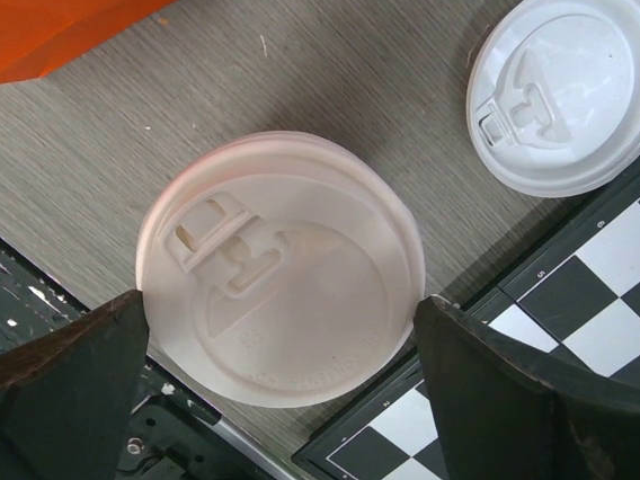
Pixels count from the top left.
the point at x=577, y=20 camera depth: 22 cm
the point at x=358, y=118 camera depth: 24 cm
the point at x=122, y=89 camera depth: 23 cm
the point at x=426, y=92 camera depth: 24 cm
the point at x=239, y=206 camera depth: 13 cm
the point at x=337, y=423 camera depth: 28 cm
